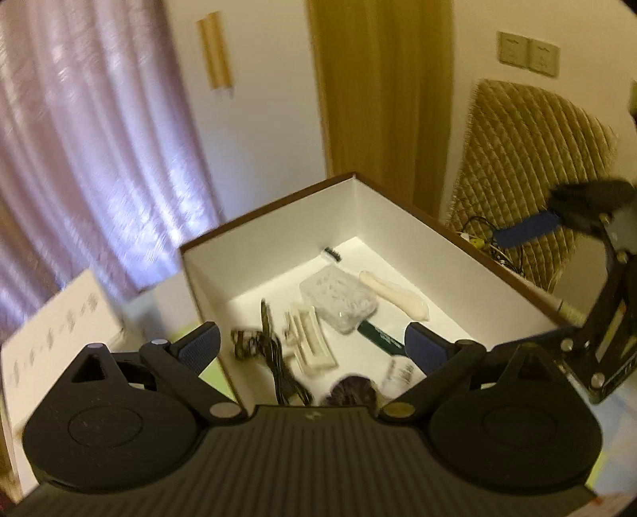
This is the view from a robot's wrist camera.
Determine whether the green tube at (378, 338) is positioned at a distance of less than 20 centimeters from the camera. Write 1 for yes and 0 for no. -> 0
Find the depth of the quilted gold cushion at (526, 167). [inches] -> The camera is 23.6 inches from the quilted gold cushion at (526, 167).
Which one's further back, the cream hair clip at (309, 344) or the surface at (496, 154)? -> The surface at (496, 154) is the farther one.
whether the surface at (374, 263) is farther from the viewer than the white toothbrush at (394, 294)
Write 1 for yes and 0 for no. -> 1
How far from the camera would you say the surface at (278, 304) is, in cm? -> Close to 38.5 centimeters.
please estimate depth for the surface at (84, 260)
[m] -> Around 1.010 meters.
